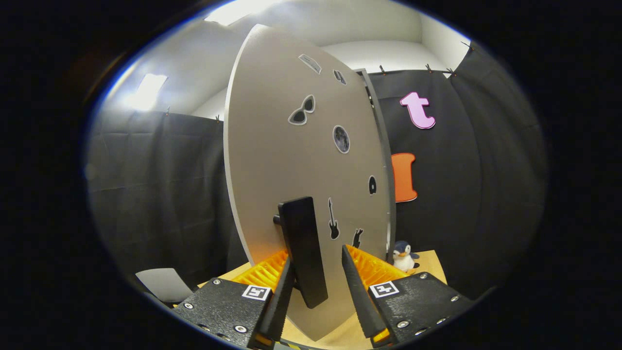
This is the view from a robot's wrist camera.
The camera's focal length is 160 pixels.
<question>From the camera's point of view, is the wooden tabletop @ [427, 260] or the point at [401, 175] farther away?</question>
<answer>The farther one is the point at [401, 175].</answer>
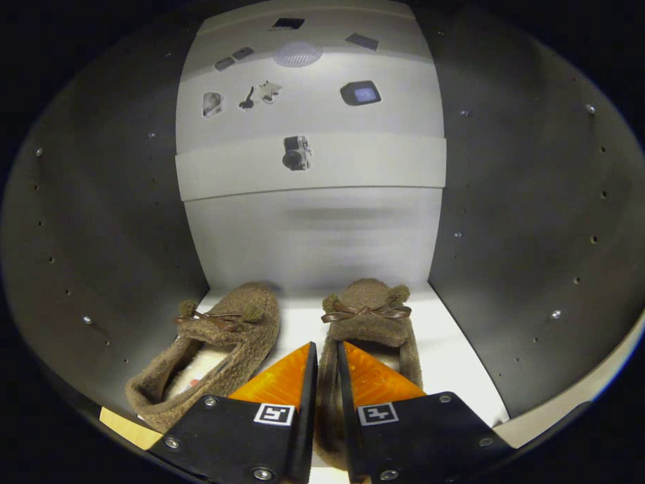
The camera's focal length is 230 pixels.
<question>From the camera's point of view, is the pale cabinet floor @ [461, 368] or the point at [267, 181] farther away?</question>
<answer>The farther one is the point at [267, 181].</answer>
